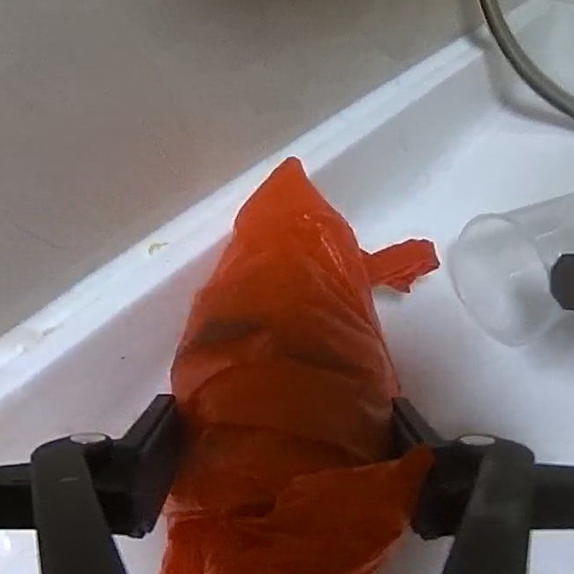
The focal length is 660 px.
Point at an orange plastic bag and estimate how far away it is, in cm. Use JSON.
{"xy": [290, 494], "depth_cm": 11.9}
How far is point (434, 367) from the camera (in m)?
0.247
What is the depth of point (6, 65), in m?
0.143
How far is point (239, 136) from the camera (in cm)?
22.7
